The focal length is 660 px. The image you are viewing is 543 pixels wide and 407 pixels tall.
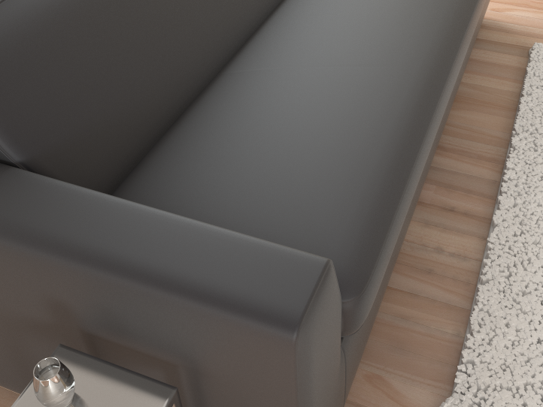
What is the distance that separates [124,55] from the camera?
4.77ft

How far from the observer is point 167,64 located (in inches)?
61.1

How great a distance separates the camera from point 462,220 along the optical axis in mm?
1958

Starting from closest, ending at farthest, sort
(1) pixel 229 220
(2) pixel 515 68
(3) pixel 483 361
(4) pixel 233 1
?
(1) pixel 229 220, (3) pixel 483 361, (4) pixel 233 1, (2) pixel 515 68

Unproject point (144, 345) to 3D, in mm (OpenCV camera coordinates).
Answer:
(-208, 232, 1157)

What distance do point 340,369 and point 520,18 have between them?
207 centimetres

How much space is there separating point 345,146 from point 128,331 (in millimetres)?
626

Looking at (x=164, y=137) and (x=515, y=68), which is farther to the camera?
(x=515, y=68)

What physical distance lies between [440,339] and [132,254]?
921 millimetres

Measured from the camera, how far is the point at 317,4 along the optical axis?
6.45 feet

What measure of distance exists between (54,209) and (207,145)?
45 centimetres

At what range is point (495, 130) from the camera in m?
2.24

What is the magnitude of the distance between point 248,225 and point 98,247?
34 centimetres

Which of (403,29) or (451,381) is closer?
(451,381)

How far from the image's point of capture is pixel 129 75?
146 centimetres

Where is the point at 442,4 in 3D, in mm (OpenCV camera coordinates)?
(524, -608, 1943)

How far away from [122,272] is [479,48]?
2.03m

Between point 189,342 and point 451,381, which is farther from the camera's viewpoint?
point 451,381

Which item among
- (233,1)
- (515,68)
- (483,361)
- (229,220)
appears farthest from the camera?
(515,68)

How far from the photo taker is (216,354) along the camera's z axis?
42.4 inches

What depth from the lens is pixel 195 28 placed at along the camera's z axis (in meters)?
1.64

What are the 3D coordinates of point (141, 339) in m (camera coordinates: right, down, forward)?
(-0.21, 0.22, 1.15)

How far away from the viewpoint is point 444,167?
6.96 ft
